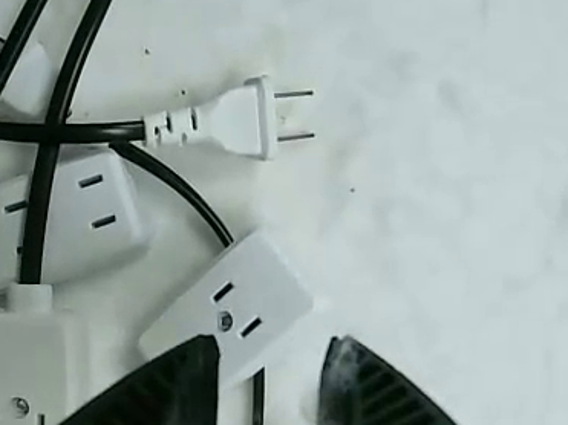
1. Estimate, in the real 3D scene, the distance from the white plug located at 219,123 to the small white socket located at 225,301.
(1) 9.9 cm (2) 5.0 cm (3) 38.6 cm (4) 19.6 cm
(2)
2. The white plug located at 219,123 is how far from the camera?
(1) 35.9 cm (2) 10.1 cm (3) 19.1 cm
(3)
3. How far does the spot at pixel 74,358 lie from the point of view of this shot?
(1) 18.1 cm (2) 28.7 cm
(1)
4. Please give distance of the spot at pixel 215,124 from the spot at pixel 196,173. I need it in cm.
2.0 cm
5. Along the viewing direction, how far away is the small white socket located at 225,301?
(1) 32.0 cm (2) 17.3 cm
(2)
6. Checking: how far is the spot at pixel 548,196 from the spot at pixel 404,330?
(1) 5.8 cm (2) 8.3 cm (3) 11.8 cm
(1)
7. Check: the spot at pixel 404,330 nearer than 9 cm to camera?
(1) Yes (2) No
(2)
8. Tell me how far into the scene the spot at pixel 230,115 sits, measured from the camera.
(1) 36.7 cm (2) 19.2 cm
(2)
